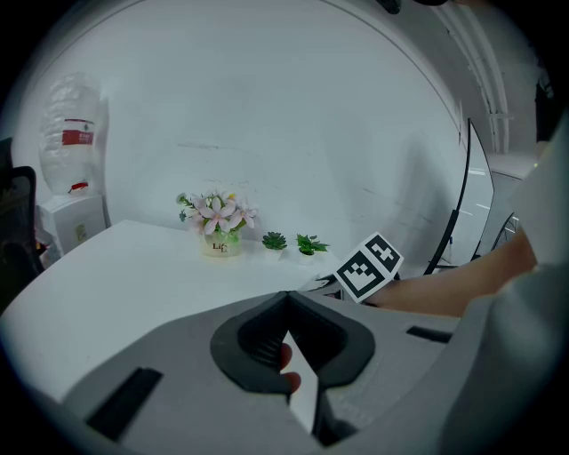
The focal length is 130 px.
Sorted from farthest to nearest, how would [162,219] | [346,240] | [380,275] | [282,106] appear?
1. [346,240]
2. [162,219]
3. [282,106]
4. [380,275]

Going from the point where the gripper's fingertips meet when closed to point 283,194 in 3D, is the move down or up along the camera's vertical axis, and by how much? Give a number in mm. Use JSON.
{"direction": "up", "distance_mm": 181}

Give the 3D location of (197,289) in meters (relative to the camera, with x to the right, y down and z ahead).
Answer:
(-0.188, 0.133, 0.239)

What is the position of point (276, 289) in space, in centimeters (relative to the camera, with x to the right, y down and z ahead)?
(-2.3, 15.1, 30.6)

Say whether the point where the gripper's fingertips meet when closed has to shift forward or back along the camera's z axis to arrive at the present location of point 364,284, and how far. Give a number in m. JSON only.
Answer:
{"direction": "forward", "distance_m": 0.052}

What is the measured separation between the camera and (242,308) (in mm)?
77

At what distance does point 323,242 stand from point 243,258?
0.396m

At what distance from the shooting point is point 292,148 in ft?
1.501

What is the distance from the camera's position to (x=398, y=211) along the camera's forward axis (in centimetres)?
68.9

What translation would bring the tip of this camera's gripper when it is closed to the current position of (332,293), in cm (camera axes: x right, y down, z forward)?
(7.2, 6.2, 10.0)

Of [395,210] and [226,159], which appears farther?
[395,210]

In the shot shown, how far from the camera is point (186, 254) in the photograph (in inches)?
12.69

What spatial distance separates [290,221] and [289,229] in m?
0.036

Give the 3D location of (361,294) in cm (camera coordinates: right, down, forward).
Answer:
(10.6, 9.6, 16.4)

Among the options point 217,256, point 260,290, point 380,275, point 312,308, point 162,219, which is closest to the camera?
point 312,308

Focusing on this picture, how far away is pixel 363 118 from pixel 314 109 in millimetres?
243

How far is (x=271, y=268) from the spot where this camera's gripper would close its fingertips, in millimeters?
278

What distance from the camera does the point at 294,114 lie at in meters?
0.411

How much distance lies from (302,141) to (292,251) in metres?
0.417

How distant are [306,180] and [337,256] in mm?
433

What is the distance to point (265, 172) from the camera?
471mm

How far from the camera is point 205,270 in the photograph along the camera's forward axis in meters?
0.297

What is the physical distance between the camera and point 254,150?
17.11 inches

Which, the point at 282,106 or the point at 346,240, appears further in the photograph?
the point at 346,240

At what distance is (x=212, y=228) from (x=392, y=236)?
98.6cm

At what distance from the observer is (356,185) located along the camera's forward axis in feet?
1.854

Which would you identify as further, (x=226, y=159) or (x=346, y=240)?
(x=346, y=240)
